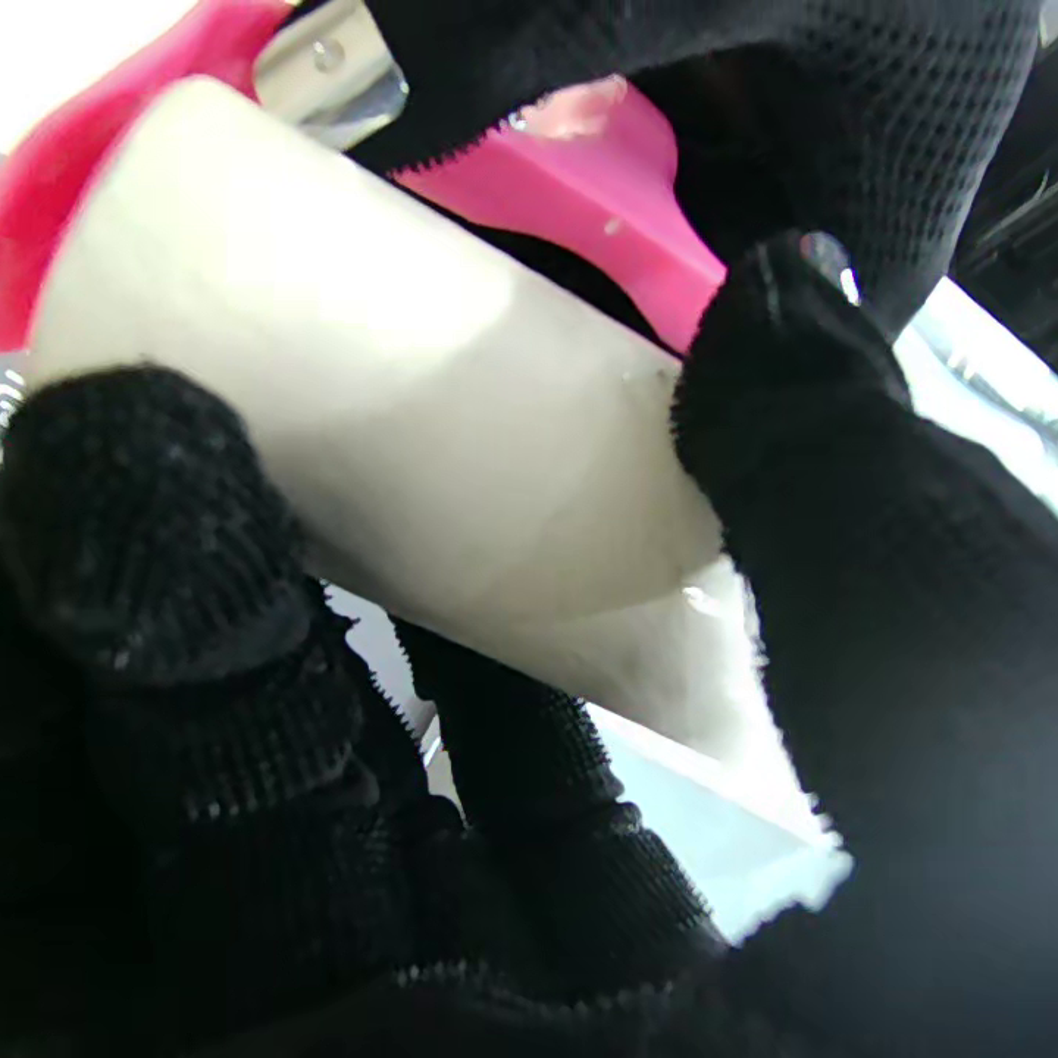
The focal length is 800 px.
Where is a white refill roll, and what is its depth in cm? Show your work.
Position in the image: (447, 398)
Opposite edges: (384, 605), (571, 297)
Span in the image = √((571 − 384)² + (605 − 297)²) = 360 px
True span ≈ 4.6 cm
Distance from the camera = focal length × true span / span in the image = 800 × 4.6 / 360 = 10.2 cm
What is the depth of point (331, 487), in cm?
9.7
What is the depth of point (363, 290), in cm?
9.2
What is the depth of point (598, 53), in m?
0.09
